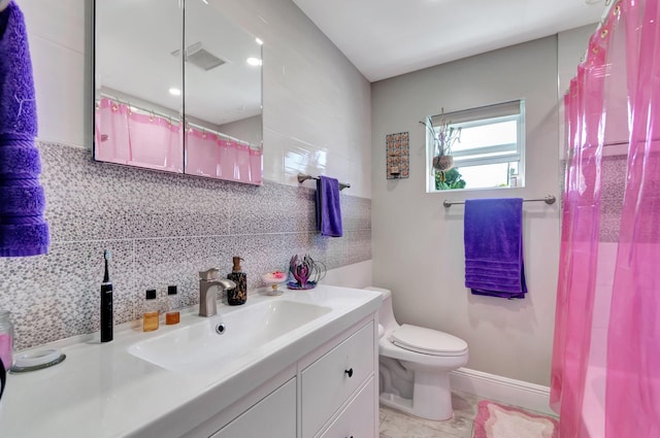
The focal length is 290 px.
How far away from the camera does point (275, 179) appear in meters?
1.49

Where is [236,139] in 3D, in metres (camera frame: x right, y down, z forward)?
(-0.41, -0.35, 1.27)

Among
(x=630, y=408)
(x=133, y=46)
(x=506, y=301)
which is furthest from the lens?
(x=506, y=301)

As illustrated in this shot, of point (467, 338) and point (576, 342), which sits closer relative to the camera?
point (576, 342)

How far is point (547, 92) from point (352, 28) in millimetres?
1338

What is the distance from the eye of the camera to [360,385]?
1.20m

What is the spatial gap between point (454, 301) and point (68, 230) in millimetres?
2207

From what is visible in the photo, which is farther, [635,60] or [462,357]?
[462,357]

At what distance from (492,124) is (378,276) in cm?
149

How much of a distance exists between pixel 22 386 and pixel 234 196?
2.74 ft

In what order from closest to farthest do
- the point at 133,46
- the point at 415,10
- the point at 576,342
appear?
the point at 133,46
the point at 576,342
the point at 415,10

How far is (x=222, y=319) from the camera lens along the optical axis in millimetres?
1014

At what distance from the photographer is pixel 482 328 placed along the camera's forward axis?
6.79ft

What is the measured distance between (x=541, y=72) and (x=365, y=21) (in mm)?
1221

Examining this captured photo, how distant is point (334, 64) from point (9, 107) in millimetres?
1899

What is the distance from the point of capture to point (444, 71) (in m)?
2.22

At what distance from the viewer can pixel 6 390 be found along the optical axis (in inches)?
21.4

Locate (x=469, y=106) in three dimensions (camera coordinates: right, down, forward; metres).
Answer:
(1.03, -0.83, 2.14)

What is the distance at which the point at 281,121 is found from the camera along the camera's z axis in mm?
1533

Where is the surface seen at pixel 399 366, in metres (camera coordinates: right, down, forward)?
(0.48, 1.01, 1.98)

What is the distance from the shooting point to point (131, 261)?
0.90 meters

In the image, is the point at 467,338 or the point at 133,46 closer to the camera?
the point at 133,46

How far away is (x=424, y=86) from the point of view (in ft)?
7.52
